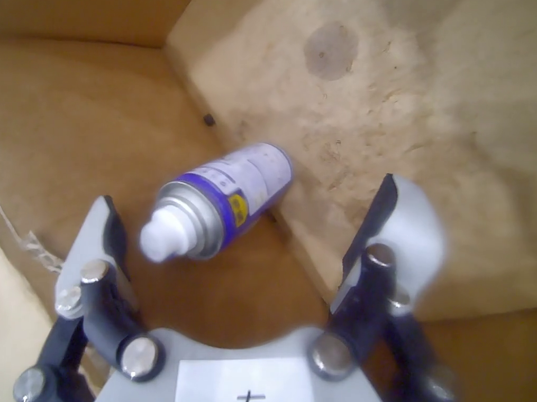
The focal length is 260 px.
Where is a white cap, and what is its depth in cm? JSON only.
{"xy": [170, 234], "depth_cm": 11.0}
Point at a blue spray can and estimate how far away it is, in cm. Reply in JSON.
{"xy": [212, 203], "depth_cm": 11.5}
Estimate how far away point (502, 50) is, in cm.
10.8
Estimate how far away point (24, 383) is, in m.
0.065
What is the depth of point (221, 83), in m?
0.194
